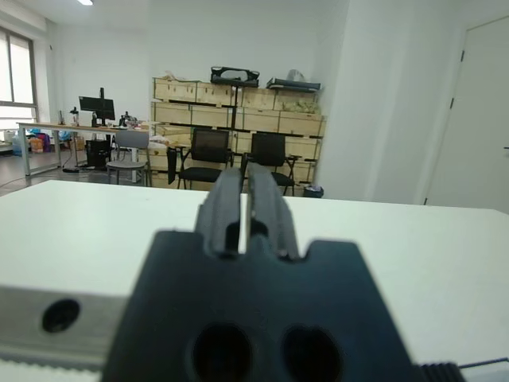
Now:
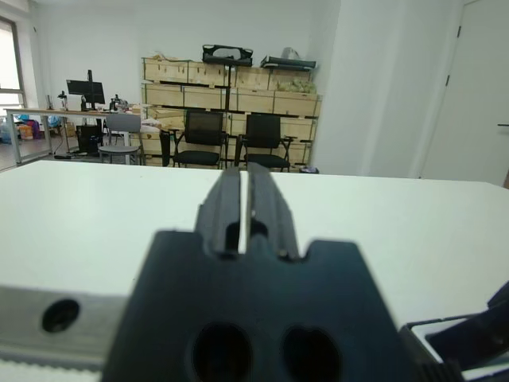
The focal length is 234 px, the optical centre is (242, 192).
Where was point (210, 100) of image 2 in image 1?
[217, 119]
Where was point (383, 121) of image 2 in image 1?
[388, 142]
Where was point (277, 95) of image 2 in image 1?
[283, 115]
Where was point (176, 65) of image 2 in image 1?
[185, 85]
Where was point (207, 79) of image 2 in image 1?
[215, 99]
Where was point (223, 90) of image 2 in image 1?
[230, 109]
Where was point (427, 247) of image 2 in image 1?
[434, 283]
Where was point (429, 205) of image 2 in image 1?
[436, 235]
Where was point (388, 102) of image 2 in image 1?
[392, 123]
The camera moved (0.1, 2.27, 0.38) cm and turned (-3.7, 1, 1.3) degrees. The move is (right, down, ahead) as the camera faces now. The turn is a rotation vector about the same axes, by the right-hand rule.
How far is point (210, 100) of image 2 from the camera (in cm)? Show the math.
Same point in image 1: (217, 119)
Lens distortion: small
Corrected for the turn = (217, 119) rotated by (3.7, -1, -1.3) degrees = (210, 103)
Parallax in y = 103 - 100 = 3 px, too small to triangulate
Depth ≈ 282.7 cm
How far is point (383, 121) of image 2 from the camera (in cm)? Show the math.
Same point in image 1: (388, 142)
Lens distortion: small
Corrected for the turn = (388, 142) rotated by (3.7, -1, -1.3) degrees = (383, 123)
Parallax in y = 123 - 121 = 2 px, too small to triangulate
Depth ≈ 244.2 cm
